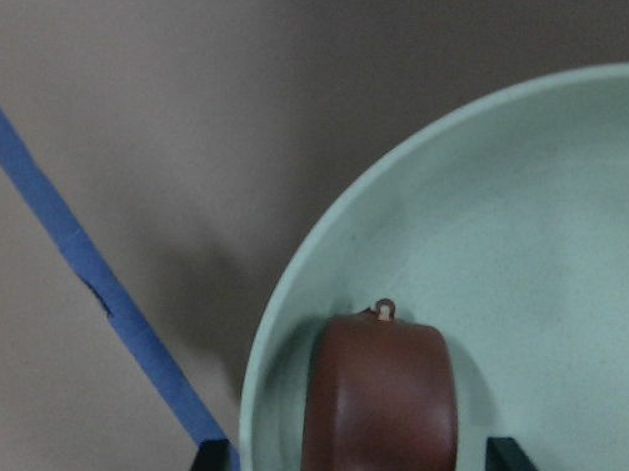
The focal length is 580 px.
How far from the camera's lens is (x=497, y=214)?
0.165 meters

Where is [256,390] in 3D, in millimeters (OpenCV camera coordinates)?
(-15, 41, 152)

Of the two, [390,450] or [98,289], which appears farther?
[98,289]

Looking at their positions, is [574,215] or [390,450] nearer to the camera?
[390,450]

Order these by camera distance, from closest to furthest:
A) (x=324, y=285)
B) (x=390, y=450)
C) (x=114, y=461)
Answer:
(x=390, y=450)
(x=324, y=285)
(x=114, y=461)

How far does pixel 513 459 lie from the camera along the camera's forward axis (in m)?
0.136

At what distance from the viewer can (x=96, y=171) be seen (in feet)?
0.556

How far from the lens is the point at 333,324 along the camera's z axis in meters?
0.154

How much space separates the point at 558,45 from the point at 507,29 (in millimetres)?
15

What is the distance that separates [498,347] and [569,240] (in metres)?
0.038

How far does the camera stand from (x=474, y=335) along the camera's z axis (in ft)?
0.565

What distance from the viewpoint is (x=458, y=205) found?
163mm

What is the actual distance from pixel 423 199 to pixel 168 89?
78mm

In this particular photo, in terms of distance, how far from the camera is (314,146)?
16.6cm

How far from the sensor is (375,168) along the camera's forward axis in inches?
5.55

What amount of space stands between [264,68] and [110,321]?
3.51 inches

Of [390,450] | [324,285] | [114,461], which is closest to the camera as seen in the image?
[390,450]

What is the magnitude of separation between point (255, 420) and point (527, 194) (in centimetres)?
9.8

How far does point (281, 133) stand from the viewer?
6.53 inches

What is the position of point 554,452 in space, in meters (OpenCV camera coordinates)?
(0.075, 0.068, 0.178)

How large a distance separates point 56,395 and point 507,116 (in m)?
0.157

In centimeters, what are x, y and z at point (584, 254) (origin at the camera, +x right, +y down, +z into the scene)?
(7.8, 0.5, 16.7)
